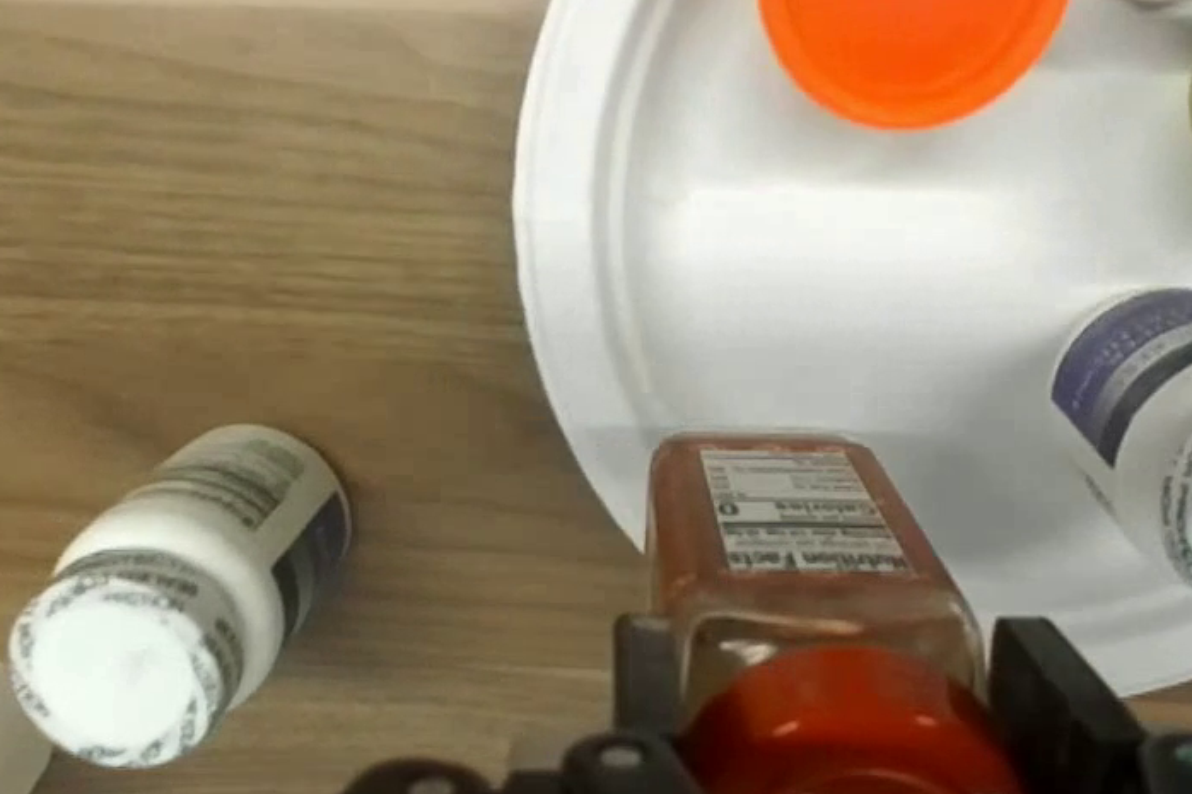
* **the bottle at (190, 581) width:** 43 mm
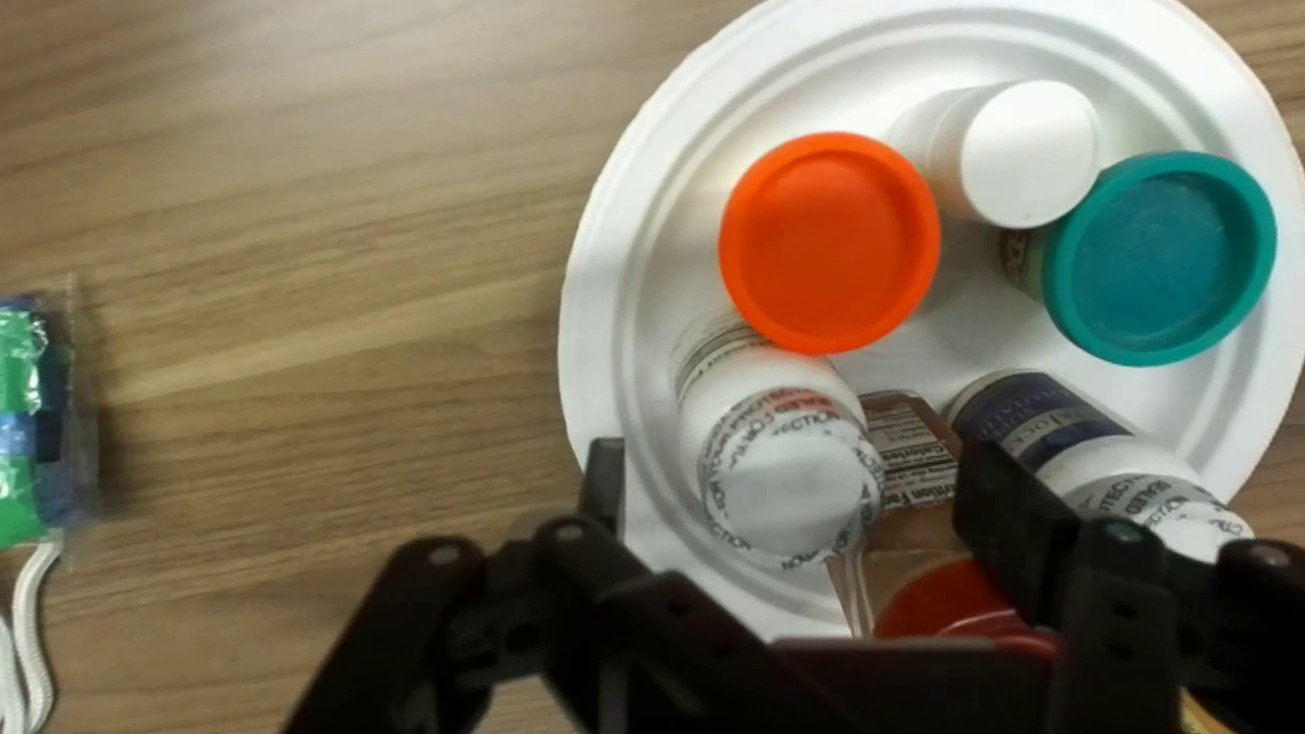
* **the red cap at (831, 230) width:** 49 mm
